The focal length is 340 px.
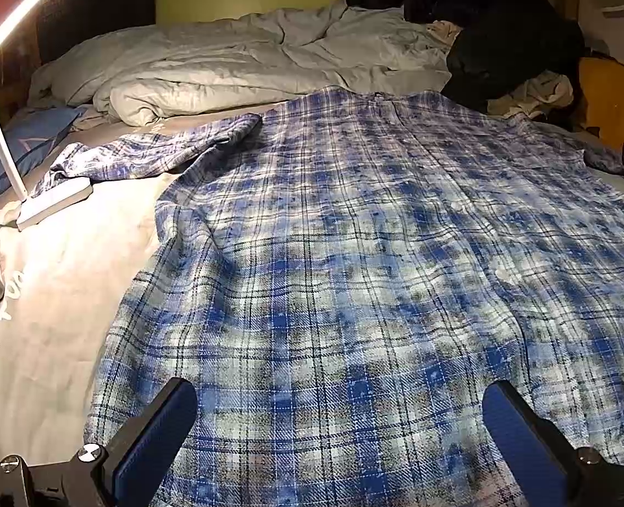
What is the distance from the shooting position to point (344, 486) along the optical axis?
0.430ft

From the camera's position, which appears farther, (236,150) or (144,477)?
(236,150)

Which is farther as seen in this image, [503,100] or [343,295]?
[503,100]

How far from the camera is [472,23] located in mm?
630

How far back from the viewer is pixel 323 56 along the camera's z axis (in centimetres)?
86.0

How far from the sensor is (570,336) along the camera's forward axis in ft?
0.523

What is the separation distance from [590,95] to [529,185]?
0.666 metres

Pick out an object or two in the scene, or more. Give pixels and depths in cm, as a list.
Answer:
- rumpled grey duvet (240, 60): 79.0 cm

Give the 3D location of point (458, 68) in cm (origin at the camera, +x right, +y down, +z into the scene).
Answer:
(32.1, -42.9, 63.6)

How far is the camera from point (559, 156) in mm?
393

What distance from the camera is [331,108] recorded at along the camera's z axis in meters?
0.589

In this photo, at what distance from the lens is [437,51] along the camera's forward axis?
737 mm

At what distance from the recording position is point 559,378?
144mm

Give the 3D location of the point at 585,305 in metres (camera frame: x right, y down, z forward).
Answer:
(0.184, 0.031, 0.172)

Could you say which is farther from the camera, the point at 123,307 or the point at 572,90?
the point at 572,90

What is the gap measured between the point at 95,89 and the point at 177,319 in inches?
36.53

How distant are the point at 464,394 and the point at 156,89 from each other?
0.844 m

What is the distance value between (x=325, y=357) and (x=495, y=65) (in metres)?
0.758
